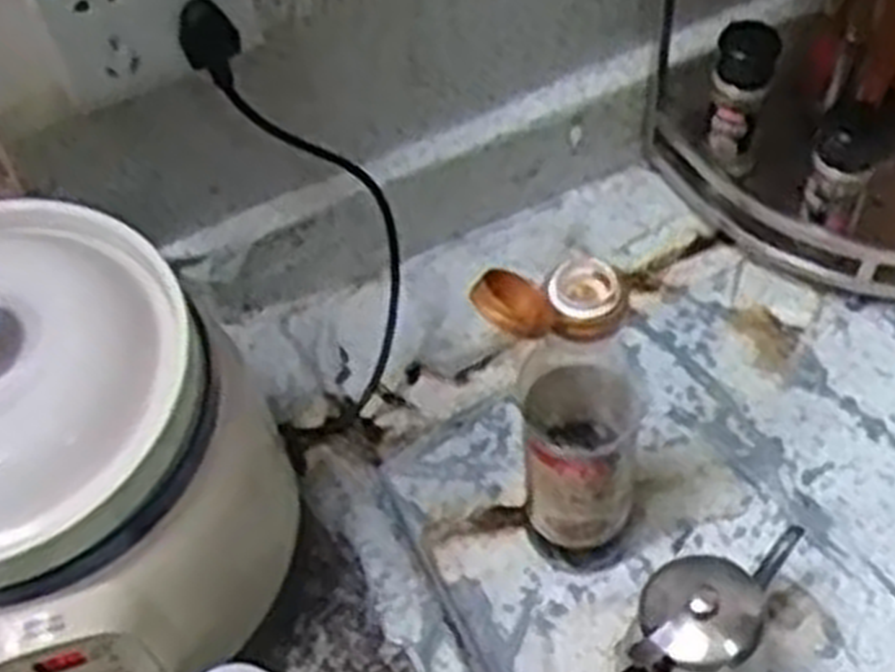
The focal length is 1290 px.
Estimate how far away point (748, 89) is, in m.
0.850
